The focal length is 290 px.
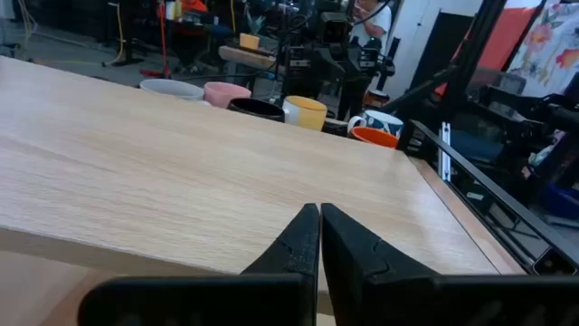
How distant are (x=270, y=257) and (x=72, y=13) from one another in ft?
19.828

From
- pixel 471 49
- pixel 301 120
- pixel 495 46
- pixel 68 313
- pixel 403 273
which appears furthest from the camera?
pixel 495 46

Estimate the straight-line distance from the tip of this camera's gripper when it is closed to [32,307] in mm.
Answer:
279

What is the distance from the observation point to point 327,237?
8.7 centimetres

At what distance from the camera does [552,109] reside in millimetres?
724

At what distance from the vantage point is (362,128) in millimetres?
513

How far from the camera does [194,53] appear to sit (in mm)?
4527

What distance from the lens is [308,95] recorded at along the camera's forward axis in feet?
2.022

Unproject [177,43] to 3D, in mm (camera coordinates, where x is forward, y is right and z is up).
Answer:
(4448, -1758, 1863)

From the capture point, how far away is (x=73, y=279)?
0.271 metres

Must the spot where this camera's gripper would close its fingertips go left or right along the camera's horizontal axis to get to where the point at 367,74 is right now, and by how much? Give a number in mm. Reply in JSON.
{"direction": "right", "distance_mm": 143}

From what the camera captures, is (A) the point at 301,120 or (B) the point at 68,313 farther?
(A) the point at 301,120

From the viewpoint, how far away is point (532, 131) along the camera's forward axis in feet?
2.413

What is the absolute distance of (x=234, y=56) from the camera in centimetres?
203.1

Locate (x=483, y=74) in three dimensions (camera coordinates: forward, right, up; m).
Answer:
(2.827, 1.865, 0.888)

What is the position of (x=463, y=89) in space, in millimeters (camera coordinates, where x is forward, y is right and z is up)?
(729, 430, 192)

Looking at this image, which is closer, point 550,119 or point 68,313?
point 68,313

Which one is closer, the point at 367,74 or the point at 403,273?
the point at 403,273

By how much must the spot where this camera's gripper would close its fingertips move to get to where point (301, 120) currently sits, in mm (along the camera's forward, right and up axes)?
(445, 7, 104)

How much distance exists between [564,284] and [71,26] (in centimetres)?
610.8

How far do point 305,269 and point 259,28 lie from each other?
9.683ft

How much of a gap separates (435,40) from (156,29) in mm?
4304

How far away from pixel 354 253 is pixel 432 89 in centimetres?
79.7

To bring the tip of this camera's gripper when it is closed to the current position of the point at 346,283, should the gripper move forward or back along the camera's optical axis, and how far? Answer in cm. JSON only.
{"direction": "back", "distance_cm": 3.8}

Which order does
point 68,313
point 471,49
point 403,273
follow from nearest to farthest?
point 403,273
point 68,313
point 471,49

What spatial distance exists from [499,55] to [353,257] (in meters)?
3.978

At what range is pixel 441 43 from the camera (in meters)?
4.579
